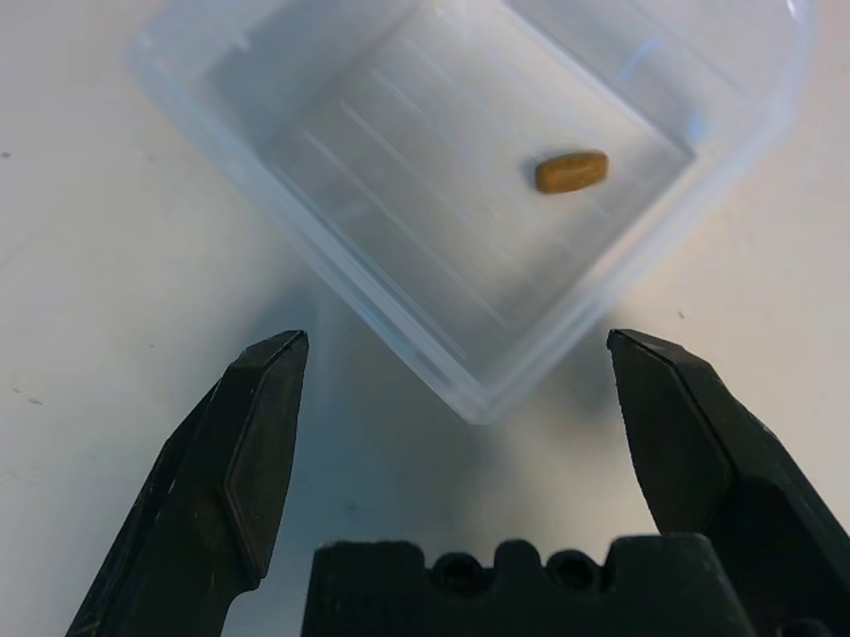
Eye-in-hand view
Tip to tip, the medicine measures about 2.2 centimetres.
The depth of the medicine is 14.2 centimetres.
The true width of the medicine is 1.1 centimetres.
